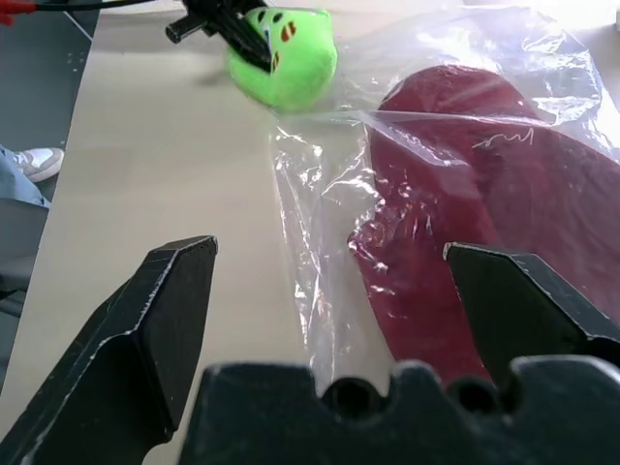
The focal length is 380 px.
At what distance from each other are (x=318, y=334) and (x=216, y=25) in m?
0.237

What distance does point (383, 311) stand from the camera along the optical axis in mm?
186

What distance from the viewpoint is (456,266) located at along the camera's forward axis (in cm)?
9.7

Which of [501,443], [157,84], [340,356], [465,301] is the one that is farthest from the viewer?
[157,84]

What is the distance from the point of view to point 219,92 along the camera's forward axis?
0.299 m

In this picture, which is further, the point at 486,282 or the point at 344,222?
the point at 344,222

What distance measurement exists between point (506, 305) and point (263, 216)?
6.89 inches

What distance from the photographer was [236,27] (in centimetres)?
27.9

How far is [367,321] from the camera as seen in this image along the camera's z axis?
200 mm

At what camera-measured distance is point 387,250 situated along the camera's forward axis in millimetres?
194

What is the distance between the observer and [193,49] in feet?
1.072

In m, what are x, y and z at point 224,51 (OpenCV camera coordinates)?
(-0.070, -0.155, 0.327)

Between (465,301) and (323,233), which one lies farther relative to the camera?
(323,233)

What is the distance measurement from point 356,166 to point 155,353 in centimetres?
20.5

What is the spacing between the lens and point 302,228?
23.1 centimetres

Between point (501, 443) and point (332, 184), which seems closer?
point (501, 443)

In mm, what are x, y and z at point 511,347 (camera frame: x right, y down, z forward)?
(40, 23, 74)

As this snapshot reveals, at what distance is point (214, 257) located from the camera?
0.335 ft

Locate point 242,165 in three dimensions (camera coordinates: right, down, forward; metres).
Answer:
(-0.043, -0.045, 0.259)

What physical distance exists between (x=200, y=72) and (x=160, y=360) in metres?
0.299

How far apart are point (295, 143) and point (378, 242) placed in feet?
0.355

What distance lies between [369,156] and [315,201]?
4.6 centimetres

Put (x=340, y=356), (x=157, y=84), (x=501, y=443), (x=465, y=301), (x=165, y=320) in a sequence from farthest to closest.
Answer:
(x=157, y=84) > (x=340, y=356) > (x=465, y=301) > (x=165, y=320) > (x=501, y=443)
